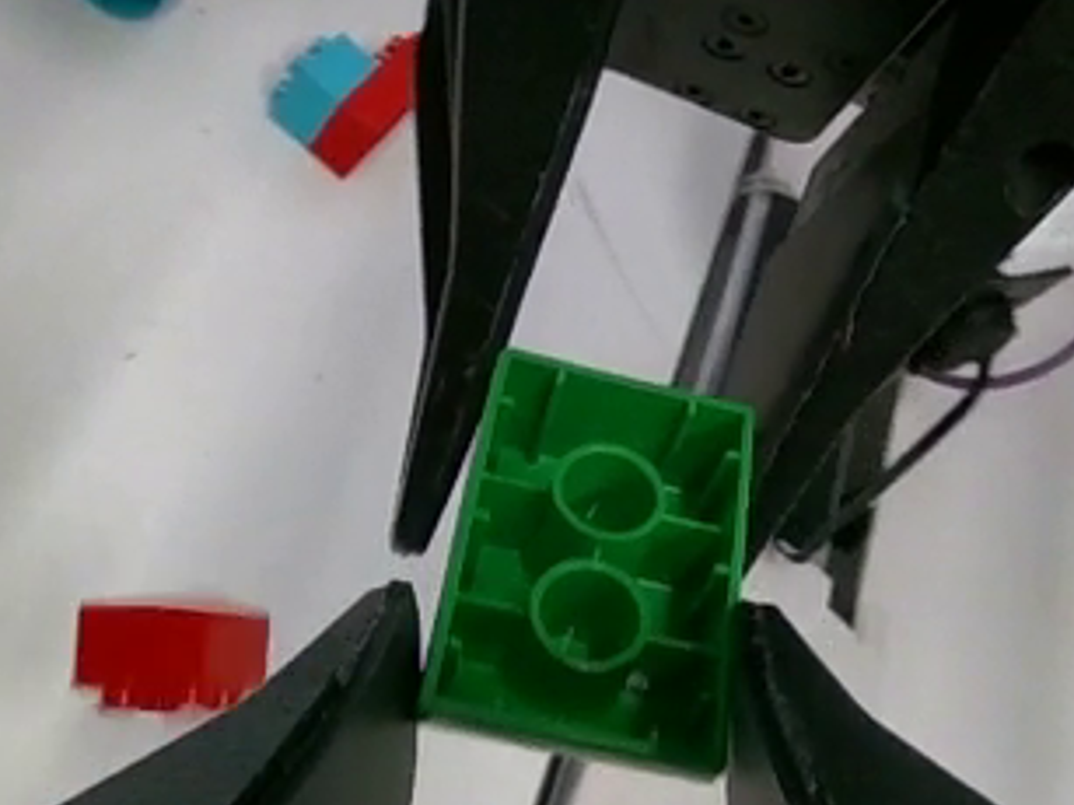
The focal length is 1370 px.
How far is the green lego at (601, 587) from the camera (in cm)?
15.7
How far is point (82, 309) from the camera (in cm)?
45.3
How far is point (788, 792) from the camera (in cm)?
9.2
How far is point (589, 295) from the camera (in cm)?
60.6
